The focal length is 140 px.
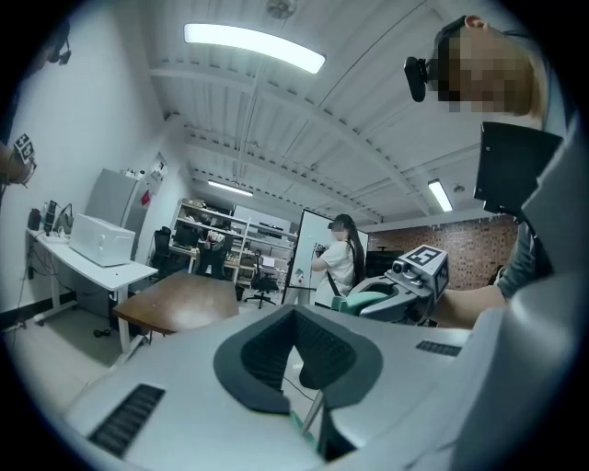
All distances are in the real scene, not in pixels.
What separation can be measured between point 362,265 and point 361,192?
278.0cm

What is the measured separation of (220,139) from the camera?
230.7cm

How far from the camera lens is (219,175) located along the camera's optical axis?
3.778 meters

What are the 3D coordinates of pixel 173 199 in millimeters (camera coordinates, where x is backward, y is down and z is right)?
(-2821, -803, -3080)

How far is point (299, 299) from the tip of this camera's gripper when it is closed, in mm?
2405

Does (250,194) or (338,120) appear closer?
(338,120)

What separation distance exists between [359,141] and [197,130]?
293.2 centimetres

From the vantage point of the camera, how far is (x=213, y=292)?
1.005 m

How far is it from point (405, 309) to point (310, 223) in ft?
5.236

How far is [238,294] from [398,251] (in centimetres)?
388.3

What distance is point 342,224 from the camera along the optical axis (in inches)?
48.71

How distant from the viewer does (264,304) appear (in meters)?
3.011

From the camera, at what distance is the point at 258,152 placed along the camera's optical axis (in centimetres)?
262.0

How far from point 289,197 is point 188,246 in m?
3.365

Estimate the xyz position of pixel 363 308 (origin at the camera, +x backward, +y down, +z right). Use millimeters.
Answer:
(-177, 114, 100)

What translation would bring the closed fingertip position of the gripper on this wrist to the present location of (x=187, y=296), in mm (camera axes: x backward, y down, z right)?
(-647, 397, -743)

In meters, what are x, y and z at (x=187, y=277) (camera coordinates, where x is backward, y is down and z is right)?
(-1.127, 0.457, -1.055)

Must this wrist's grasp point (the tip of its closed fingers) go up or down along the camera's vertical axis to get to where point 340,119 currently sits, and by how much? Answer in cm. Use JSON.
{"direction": "up", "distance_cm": 161.8}

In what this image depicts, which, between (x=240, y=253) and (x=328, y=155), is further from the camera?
(x=240, y=253)

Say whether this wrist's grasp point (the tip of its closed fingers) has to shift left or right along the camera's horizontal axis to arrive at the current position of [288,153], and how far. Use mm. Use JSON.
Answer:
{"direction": "left", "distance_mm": 138}

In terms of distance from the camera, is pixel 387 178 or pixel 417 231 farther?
pixel 417 231

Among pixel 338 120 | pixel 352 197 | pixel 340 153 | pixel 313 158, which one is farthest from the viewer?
pixel 352 197

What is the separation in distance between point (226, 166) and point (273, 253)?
3.597m

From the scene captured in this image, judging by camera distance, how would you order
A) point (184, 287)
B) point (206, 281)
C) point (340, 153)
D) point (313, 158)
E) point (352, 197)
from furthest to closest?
point (352, 197) → point (313, 158) → point (340, 153) → point (206, 281) → point (184, 287)

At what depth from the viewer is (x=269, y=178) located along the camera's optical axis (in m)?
3.635

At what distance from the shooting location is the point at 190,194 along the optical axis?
3.933 meters

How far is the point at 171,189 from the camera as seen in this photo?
257.1cm
